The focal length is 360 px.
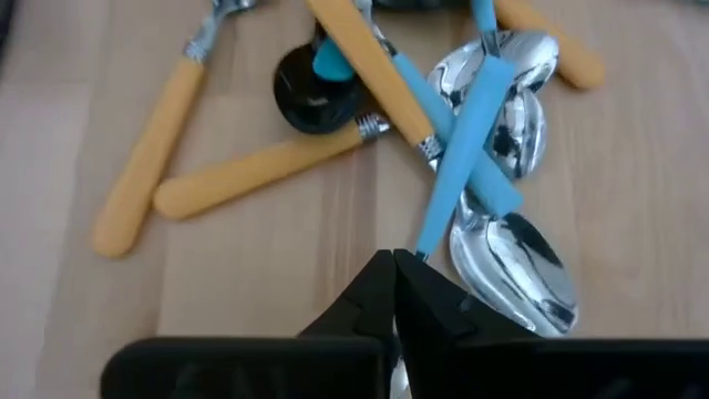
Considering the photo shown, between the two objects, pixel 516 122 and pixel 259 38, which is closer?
pixel 516 122

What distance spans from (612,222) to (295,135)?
0.152m

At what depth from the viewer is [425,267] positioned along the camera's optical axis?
0.297 feet

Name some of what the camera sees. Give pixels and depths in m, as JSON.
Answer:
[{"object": "light-blue handle", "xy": [427, 246], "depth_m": 0.150}]

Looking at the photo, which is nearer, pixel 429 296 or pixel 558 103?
pixel 429 296

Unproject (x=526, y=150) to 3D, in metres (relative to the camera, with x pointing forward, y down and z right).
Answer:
(0.157, -0.022, 0.075)

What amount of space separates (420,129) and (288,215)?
70 millimetres

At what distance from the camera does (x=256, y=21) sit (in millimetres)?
180

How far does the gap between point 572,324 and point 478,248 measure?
46 millimetres

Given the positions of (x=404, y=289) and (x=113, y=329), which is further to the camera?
(x=113, y=329)

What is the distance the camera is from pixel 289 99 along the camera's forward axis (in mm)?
150

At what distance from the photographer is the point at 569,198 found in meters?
0.166

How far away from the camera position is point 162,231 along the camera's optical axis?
0.160 metres

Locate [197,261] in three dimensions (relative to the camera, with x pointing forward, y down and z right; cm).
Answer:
(15.8, 2.6, -6.9)

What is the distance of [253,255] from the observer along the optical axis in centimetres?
15.9

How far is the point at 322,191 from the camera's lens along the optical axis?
165mm

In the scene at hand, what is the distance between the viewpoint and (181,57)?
176mm

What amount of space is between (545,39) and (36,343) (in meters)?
0.251
